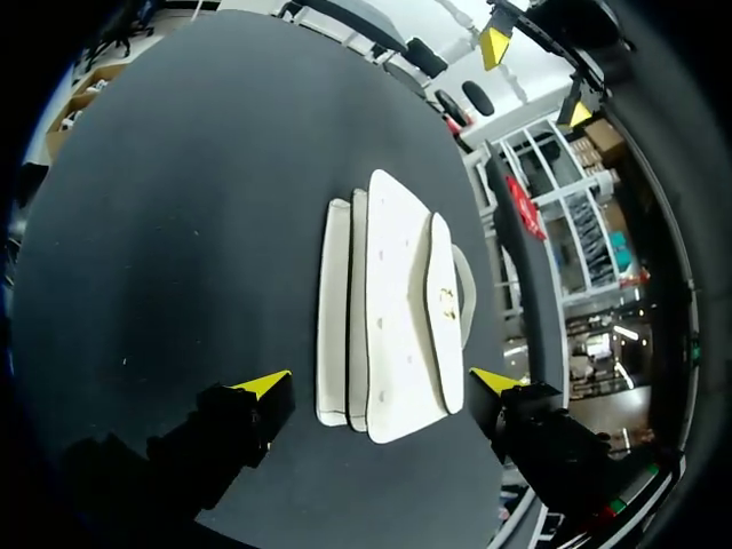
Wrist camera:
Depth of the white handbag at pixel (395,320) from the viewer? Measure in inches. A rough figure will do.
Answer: I'd say 6 in.
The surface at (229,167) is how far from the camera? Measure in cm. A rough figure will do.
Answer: The camera is 16 cm from the surface at (229,167).
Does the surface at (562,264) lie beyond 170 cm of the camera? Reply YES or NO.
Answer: YES.
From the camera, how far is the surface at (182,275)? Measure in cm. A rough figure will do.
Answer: It's 12 cm away.
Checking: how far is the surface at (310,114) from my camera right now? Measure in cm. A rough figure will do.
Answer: The surface at (310,114) sits about 23 cm away.
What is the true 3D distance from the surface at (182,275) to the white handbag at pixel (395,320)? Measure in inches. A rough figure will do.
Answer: I get 6 in.
